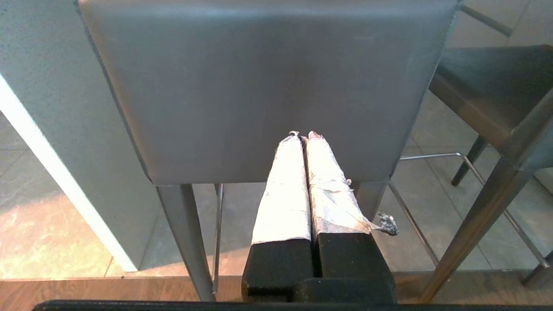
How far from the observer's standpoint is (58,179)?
1.942 feet

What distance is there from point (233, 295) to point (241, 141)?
63.9cm

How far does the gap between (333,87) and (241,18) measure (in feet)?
0.405

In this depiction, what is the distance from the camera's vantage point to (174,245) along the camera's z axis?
37.34 inches

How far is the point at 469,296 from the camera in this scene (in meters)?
0.824

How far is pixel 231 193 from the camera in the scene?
3.681 feet

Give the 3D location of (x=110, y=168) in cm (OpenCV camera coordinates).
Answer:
(-44.4, 2.5, 73.5)

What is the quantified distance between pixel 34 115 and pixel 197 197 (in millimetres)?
666

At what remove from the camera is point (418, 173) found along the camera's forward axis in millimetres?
1196

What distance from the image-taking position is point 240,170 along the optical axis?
41.3cm

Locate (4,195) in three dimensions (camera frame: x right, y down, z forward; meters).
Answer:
(-1.087, 0.145, 1.096)

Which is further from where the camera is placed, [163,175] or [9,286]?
[9,286]

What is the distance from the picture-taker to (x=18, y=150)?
1295mm

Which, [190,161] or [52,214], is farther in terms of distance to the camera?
[52,214]

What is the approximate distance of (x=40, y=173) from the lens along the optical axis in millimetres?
1183

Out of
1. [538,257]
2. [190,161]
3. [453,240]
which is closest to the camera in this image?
[190,161]

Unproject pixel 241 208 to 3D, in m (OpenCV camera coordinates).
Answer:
(-0.139, 0.190, 1.064)

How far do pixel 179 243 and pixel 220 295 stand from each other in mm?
378

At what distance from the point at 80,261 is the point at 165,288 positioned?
1.030 feet

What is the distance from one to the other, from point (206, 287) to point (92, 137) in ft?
1.490

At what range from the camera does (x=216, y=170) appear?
1.348ft

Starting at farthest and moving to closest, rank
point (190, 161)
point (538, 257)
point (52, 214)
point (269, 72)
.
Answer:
point (52, 214) > point (538, 257) > point (190, 161) > point (269, 72)

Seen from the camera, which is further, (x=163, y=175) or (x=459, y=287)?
(x=459, y=287)
